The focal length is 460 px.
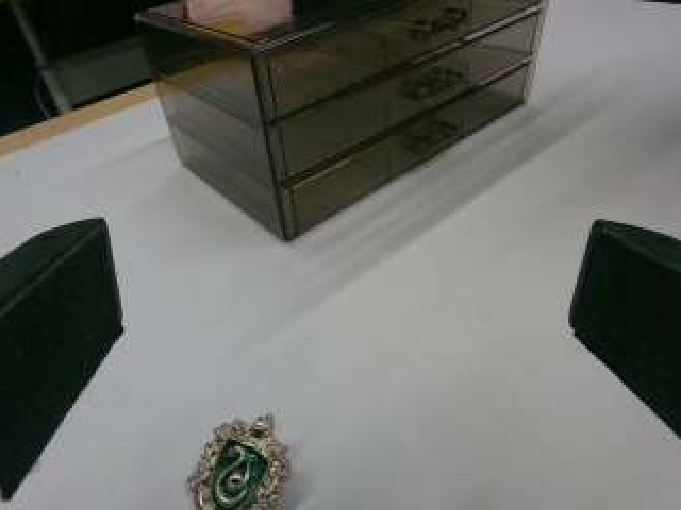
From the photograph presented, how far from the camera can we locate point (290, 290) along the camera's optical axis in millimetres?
235

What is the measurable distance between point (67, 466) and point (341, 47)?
219 millimetres

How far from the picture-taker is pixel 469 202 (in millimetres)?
281

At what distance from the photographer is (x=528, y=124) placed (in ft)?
1.146

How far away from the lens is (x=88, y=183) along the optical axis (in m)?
0.333

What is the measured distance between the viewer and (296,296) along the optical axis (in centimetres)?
23.2

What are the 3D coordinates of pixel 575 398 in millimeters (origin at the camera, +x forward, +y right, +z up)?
(181, 89, -55)

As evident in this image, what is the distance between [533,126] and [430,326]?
0.210 meters

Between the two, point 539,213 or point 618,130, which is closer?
point 539,213

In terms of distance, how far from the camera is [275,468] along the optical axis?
157 millimetres

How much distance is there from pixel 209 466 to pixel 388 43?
8.54 inches

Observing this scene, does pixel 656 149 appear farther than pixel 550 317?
Yes

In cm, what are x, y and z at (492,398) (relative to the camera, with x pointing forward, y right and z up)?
(18.4, 5.9, -5.6)

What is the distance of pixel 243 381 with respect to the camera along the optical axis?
0.196m

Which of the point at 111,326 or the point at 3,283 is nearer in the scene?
the point at 3,283

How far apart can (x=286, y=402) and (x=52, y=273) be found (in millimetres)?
134

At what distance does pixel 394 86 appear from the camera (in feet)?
0.855

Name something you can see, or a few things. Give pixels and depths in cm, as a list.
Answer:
- brooch (239, 470): 15.9 cm
